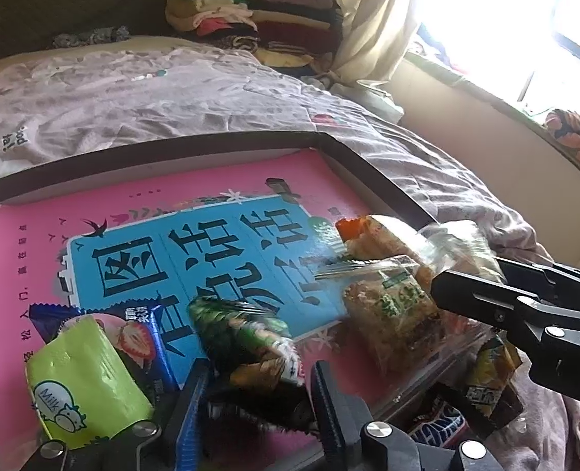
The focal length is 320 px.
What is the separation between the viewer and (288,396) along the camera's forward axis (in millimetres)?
93

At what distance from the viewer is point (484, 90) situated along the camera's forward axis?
1335 mm

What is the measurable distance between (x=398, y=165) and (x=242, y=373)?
1.077ft

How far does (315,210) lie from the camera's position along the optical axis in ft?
0.813

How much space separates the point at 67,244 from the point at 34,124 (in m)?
0.263

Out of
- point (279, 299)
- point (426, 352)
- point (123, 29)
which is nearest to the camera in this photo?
point (426, 352)

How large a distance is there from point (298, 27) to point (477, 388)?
1.907 meters

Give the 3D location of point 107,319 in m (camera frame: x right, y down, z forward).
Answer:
(-0.071, 0.031, 0.107)

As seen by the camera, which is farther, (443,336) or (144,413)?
(443,336)

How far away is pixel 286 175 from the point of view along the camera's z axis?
10.85 inches

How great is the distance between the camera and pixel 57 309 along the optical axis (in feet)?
0.352

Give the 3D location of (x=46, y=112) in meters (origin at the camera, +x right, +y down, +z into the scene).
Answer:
(-0.322, -0.186, 0.322)

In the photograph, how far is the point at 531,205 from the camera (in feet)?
4.098

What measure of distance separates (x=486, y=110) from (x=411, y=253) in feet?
5.466

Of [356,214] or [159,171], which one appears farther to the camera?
[356,214]

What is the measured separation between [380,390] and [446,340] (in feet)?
0.142

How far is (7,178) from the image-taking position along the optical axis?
15.6 cm

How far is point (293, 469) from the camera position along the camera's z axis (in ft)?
0.297

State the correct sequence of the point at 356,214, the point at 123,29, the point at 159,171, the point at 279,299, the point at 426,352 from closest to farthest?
the point at 426,352
the point at 279,299
the point at 159,171
the point at 356,214
the point at 123,29

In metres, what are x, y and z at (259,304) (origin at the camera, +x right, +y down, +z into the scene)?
(-0.016, 0.036, 0.166)

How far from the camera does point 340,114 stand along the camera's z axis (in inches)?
21.30

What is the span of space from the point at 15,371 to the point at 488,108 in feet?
6.109

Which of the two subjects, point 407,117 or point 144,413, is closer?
point 144,413
